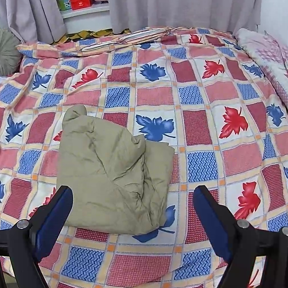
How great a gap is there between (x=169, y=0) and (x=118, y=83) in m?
0.64

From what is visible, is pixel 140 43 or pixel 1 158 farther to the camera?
pixel 140 43

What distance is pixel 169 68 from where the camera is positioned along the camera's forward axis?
740 mm

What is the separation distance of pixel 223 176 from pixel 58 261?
21.14 inches

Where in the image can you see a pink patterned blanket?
(279, 62)

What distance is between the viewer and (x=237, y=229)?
0.07 meters

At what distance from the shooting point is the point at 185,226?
0.42m

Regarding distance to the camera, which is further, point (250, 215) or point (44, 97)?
point (44, 97)

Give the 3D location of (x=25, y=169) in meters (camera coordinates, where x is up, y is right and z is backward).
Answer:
(-0.090, -0.409, -0.501)

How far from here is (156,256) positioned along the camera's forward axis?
0.37 meters

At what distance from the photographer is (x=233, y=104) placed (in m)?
0.61

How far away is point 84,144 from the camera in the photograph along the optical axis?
0.43 metres

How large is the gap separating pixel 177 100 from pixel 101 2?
3.419 ft

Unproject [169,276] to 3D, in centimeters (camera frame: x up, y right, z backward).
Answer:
(-32.6, 6.9, -33.8)

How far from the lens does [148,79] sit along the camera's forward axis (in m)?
0.70

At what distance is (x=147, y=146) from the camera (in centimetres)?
45.2

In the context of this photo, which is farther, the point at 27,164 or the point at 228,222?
the point at 27,164

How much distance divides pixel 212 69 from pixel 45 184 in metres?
0.82
